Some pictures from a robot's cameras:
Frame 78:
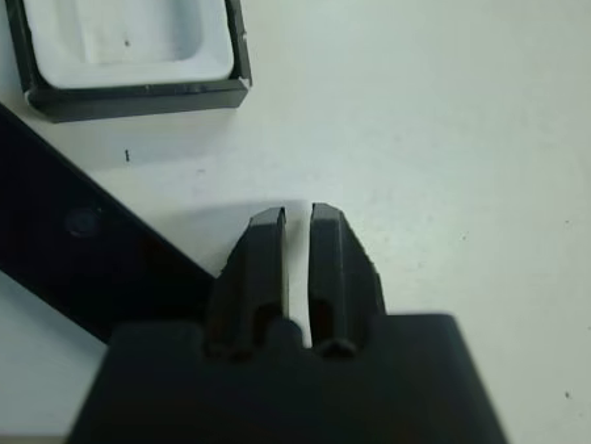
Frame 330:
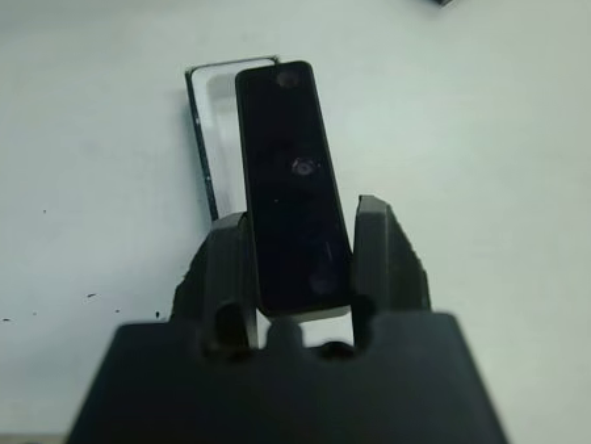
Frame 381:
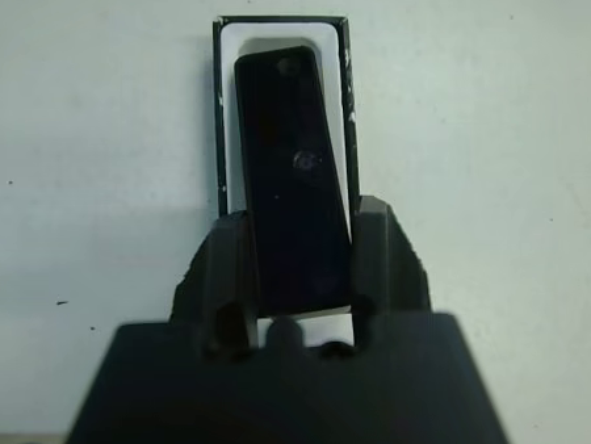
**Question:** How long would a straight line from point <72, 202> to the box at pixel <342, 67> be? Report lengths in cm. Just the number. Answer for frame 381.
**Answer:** 11.1

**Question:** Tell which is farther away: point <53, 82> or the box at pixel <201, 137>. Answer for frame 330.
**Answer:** point <53, 82>

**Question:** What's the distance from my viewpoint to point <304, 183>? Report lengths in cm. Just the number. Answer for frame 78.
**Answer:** 12.2

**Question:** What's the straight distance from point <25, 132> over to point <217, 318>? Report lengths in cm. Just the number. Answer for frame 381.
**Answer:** 12.4

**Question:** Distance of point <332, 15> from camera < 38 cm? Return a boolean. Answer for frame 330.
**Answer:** True

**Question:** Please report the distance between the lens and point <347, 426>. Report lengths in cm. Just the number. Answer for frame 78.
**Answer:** 4.8

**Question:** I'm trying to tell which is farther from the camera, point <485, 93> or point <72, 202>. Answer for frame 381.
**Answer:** point <485, 93>

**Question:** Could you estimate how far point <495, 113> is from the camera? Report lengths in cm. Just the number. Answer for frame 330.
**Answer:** 22.3

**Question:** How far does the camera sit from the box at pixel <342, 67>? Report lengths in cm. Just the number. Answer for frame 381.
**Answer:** 13.9

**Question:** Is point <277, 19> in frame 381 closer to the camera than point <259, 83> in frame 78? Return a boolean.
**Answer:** False

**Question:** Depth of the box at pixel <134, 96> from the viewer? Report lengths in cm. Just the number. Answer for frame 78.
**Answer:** 8.9

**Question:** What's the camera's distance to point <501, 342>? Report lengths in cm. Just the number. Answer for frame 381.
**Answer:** 15.7

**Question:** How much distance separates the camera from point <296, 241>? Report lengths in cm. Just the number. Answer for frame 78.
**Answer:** 12.2

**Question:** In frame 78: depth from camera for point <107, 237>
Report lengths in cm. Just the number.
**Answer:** 9.8

